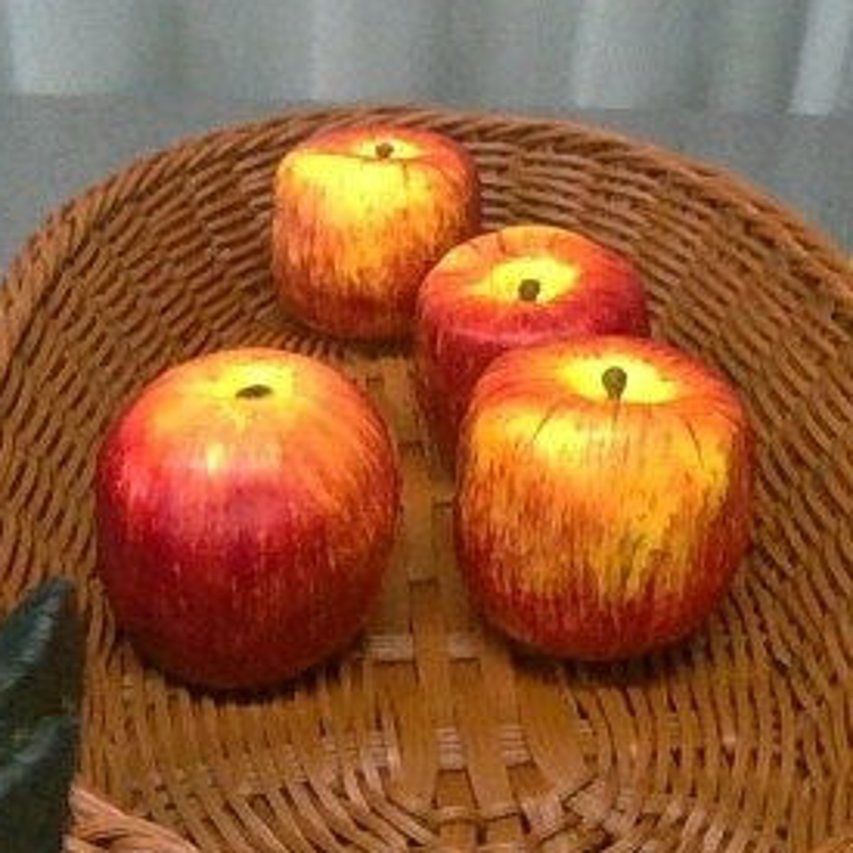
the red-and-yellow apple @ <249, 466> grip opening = 65mm
